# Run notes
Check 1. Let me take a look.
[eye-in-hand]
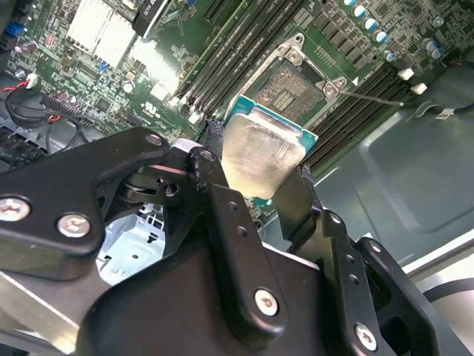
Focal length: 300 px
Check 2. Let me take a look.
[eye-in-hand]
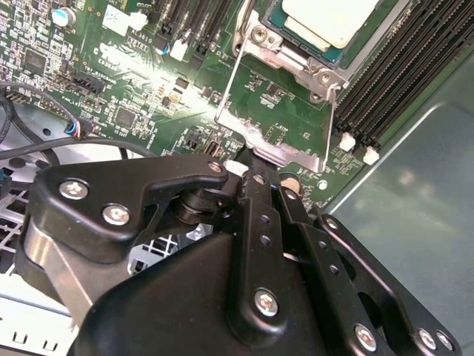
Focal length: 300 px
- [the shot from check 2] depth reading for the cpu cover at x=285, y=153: 6.5 in.
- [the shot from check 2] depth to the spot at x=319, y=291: 3.0 in.
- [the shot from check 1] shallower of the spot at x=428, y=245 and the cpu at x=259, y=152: The cpu at x=259, y=152.
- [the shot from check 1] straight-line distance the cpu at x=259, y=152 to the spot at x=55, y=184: 3.7 in.
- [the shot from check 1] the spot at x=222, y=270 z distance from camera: 2.7 in.
